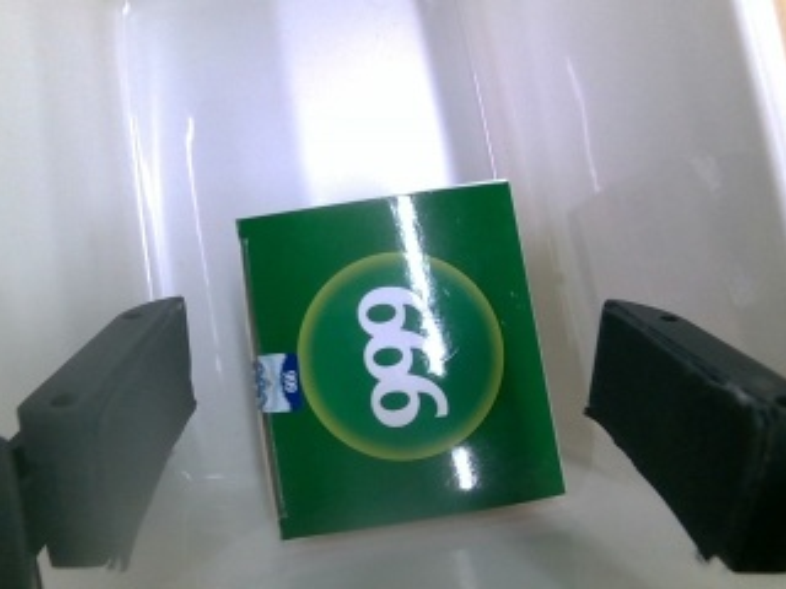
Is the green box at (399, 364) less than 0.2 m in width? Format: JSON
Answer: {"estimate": true}
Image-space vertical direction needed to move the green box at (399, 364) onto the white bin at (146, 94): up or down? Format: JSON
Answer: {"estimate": "up"}
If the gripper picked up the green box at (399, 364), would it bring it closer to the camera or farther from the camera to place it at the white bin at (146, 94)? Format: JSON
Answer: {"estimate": "farther"}
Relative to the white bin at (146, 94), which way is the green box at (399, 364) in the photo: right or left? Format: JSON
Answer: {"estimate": "right"}
